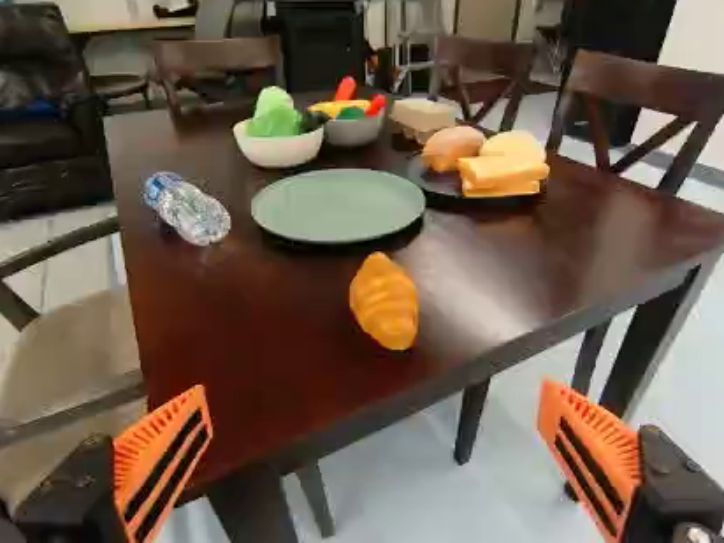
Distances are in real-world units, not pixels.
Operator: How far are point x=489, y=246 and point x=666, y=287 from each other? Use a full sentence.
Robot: The straight-line distance between point x=489, y=246 and point x=666, y=287 is 9.1 inches.
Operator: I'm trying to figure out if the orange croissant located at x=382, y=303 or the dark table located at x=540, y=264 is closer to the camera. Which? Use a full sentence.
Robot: Between the orange croissant located at x=382, y=303 and the dark table located at x=540, y=264, the one that comes first in depth is the orange croissant.
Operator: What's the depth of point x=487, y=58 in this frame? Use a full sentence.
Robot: From the viewpoint of this photo, point x=487, y=58 is 47.5 inches away.
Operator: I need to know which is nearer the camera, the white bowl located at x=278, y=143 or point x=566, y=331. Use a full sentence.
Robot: Between the white bowl located at x=278, y=143 and point x=566, y=331, the one closer to the camera is point x=566, y=331.
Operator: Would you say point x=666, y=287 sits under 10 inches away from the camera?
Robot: No
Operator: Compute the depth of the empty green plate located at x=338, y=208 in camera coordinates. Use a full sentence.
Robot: The photo places the empty green plate located at x=338, y=208 at a depth of 25.3 inches.
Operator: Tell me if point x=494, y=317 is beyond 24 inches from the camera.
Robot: No
